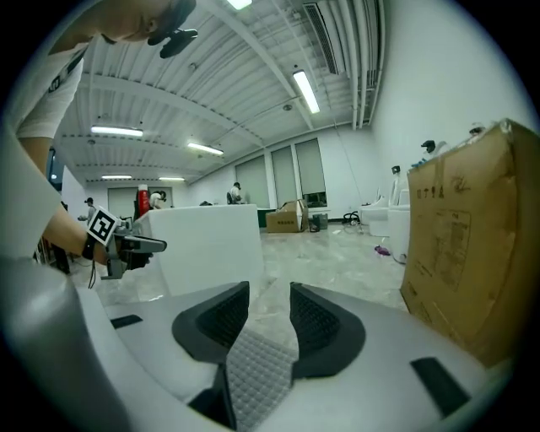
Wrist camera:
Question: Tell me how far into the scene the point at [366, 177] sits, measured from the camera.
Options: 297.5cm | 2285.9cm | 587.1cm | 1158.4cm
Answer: 297.5cm

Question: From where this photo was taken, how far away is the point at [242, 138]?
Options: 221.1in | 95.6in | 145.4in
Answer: 145.4in

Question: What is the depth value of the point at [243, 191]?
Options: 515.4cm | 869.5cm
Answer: 515.4cm

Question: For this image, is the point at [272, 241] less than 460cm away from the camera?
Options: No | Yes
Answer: Yes

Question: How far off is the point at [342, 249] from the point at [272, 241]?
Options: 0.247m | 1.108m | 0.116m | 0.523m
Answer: 1.108m

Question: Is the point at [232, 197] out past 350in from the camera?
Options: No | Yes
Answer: No

